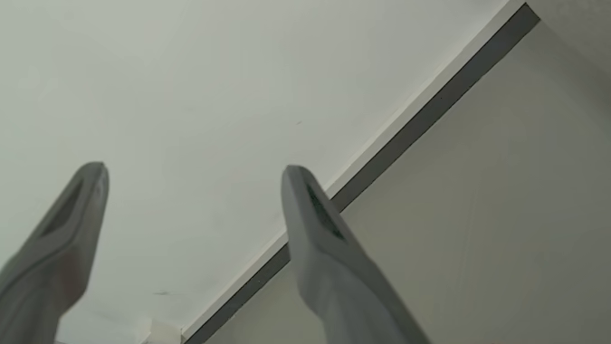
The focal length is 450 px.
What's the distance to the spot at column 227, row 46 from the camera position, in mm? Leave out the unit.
668
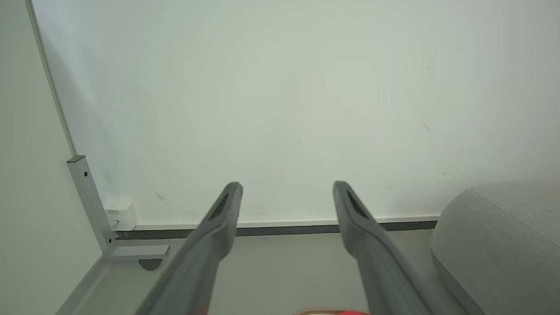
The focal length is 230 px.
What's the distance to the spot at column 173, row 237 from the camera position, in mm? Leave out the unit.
819
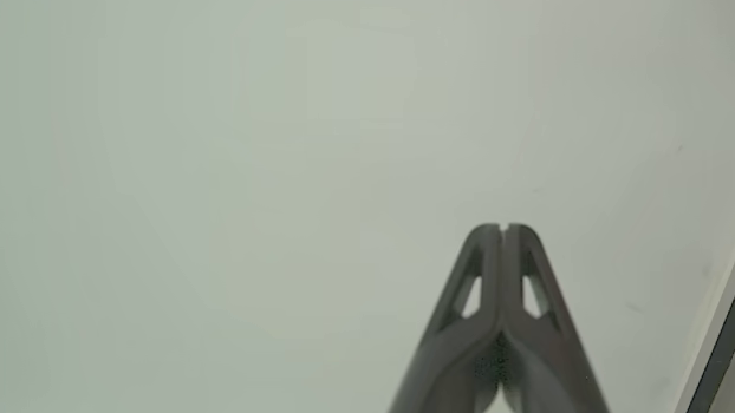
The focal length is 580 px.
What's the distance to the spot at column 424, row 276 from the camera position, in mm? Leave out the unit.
831
